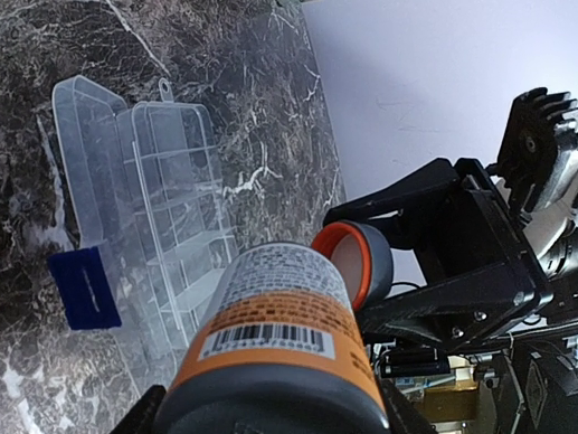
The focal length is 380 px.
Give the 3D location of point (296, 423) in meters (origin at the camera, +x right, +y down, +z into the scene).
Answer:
(0.002, 0.038, 0.063)

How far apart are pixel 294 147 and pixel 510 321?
330mm

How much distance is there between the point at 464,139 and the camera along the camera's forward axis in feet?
2.38

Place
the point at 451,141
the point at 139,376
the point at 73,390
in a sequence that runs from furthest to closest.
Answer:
the point at 451,141 → the point at 139,376 → the point at 73,390

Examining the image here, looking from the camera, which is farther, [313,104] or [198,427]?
[313,104]

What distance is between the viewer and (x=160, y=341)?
17.8 centimetres

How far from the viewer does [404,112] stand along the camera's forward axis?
0.74m

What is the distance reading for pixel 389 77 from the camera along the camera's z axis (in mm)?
717

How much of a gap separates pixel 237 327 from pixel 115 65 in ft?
0.49

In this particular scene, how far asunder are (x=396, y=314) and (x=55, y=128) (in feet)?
0.55

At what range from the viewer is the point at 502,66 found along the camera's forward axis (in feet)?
2.12

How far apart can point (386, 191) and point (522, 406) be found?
2.984 feet

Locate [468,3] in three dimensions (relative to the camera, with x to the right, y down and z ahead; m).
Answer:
(0.363, -0.411, 0.619)

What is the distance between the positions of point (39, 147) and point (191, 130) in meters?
0.12

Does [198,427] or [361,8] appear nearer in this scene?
[198,427]

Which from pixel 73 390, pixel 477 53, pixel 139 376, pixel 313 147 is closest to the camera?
pixel 73 390

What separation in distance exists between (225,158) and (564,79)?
0.75 meters

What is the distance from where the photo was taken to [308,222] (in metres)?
0.47

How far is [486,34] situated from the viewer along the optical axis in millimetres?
632

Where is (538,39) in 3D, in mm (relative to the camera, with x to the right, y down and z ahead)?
(509, -344, 604)

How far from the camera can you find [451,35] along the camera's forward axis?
653 millimetres

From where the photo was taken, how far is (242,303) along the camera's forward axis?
94mm

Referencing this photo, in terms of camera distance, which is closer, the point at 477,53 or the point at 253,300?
the point at 253,300
